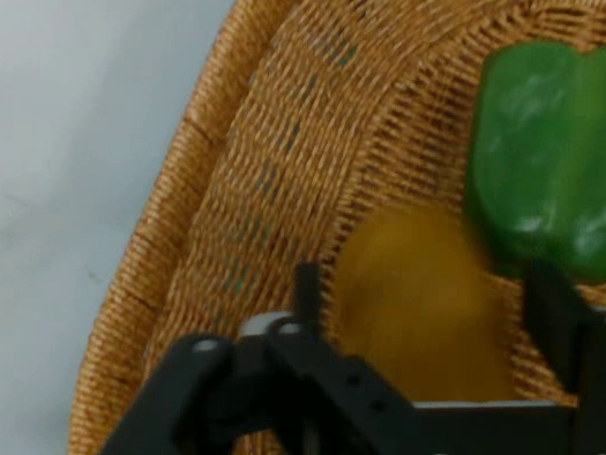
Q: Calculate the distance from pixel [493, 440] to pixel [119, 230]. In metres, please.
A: 0.243 metres
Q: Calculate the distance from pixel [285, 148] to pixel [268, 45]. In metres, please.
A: 0.048 metres
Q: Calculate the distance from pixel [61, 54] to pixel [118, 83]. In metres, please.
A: 0.040 metres
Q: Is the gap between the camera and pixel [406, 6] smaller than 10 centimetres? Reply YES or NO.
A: NO
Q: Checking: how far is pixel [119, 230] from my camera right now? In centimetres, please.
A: 32.3 centimetres
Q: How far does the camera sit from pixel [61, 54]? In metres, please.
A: 0.362 metres
